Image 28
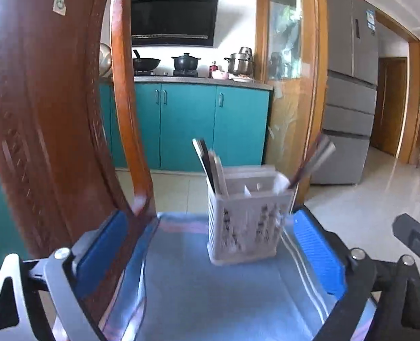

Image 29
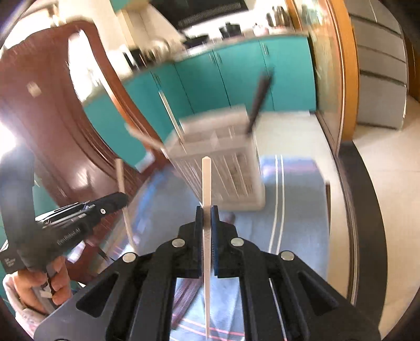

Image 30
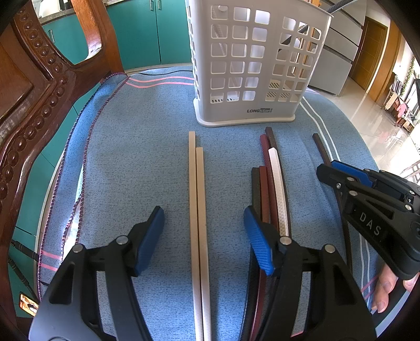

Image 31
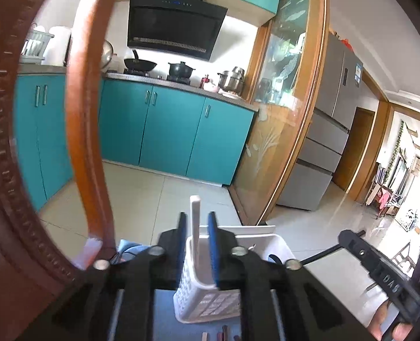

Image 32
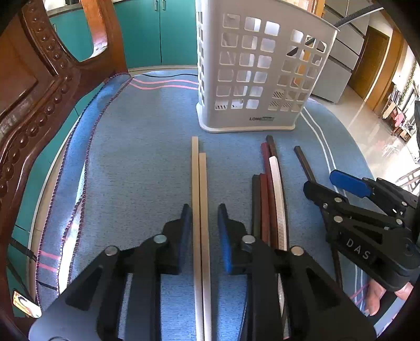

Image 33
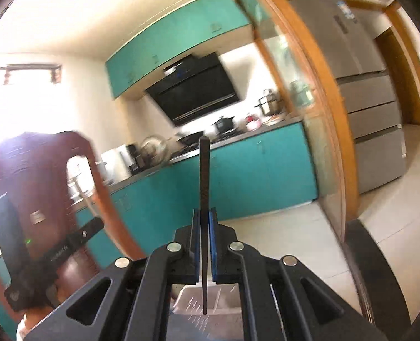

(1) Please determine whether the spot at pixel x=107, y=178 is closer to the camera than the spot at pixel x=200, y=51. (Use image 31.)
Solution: Yep.
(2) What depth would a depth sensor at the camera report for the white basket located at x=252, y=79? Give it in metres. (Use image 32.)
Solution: About 0.13 m.
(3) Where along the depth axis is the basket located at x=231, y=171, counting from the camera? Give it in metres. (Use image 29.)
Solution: About 0.23 m.
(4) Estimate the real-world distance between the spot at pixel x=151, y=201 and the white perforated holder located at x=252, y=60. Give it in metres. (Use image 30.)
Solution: About 0.15 m.
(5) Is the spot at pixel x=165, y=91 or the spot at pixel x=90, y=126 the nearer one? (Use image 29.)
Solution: The spot at pixel x=90, y=126.
